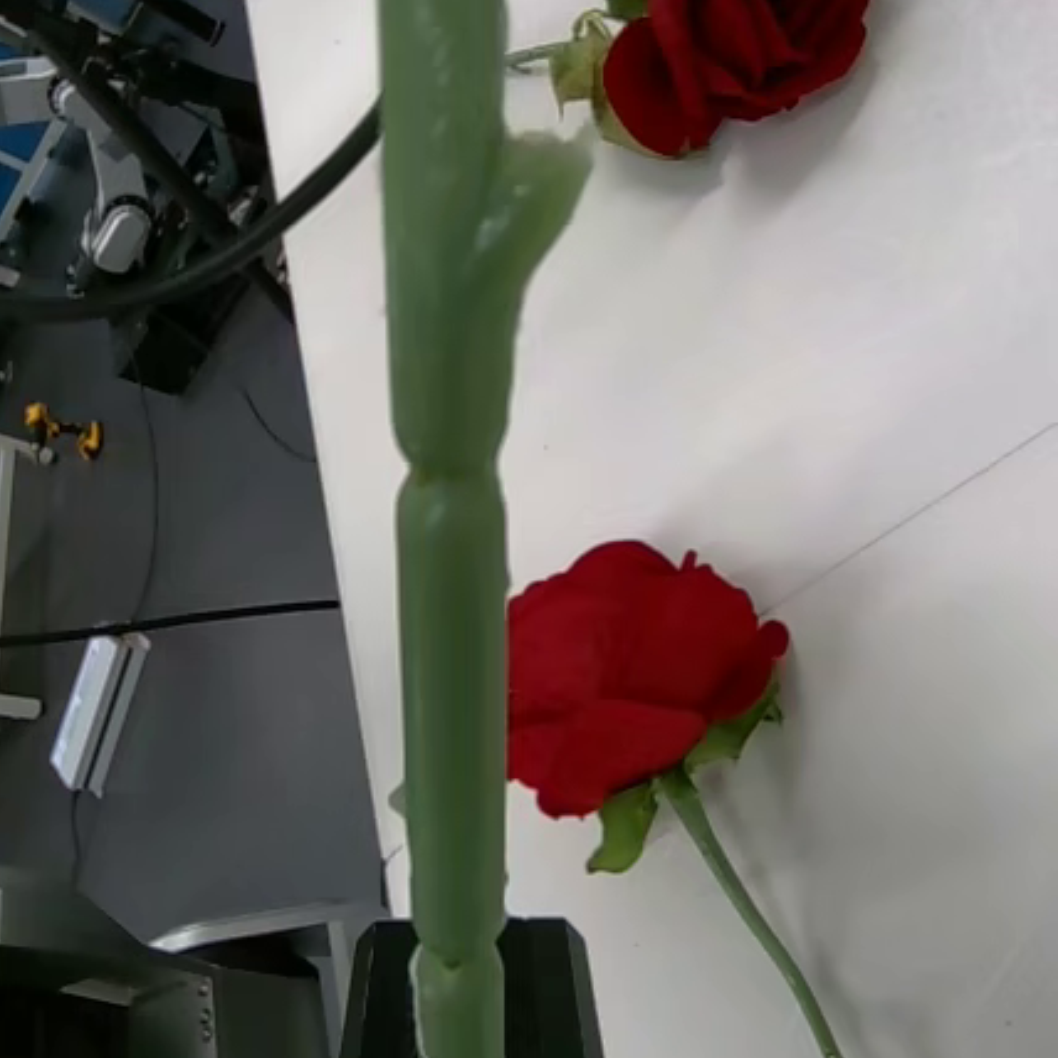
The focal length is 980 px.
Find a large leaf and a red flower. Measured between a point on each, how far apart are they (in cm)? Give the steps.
Large leaf: pixel (626, 821), depth: about 26.0 cm
Red flower: pixel (614, 668), depth: about 25.8 cm
Gap in the image plane: about 4.2 cm
Depth gap = 26.0 - 25.8 = 0.2 cm
Distance = sqrt(gap in the image plane^2 + depth gap^2) = sqrt(4.2^2 + 0.2^2) = 4.2 cm
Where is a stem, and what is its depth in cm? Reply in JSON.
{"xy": [676, 789], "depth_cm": 26.2}
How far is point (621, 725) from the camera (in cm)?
25.0
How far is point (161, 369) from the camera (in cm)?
269.3
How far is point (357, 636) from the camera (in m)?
0.452
